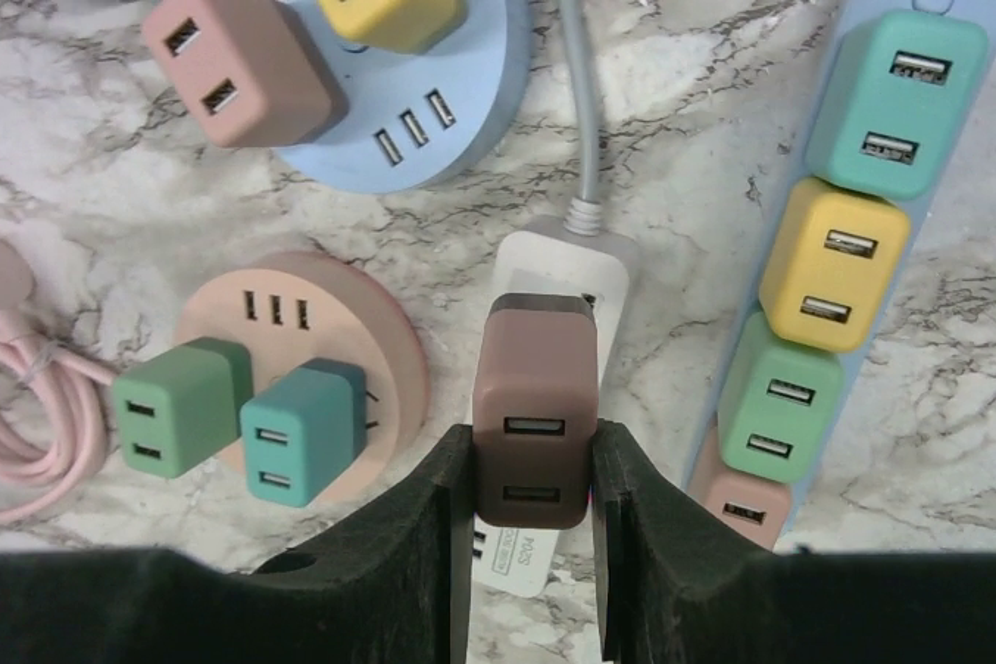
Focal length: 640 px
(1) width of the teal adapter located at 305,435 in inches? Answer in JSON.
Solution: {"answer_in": 1.9}
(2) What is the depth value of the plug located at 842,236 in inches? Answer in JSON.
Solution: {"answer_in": 6.3}
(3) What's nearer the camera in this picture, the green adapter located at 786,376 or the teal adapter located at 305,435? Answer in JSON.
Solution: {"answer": "green adapter"}
